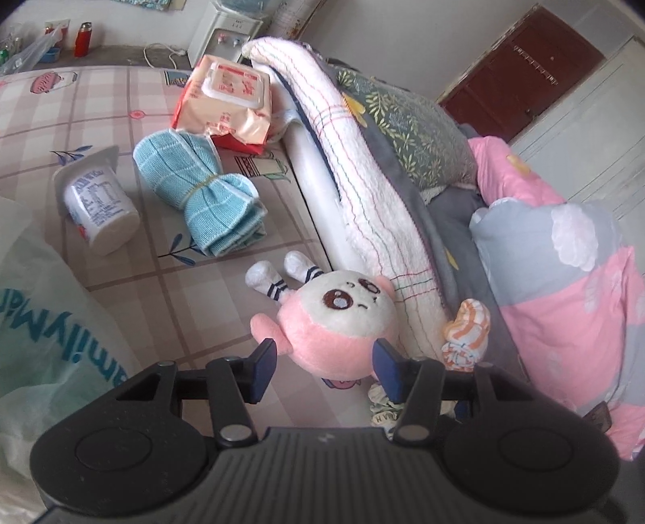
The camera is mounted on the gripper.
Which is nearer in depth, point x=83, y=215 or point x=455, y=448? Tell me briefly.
Point x=455, y=448, by the look of it.
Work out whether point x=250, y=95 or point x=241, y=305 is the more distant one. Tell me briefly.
Point x=250, y=95.
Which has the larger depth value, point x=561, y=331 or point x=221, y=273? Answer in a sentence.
It would be point x=561, y=331.
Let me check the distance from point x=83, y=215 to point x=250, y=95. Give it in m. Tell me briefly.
About 0.245 m.
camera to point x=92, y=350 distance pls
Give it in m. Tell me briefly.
Close to 0.116 m.
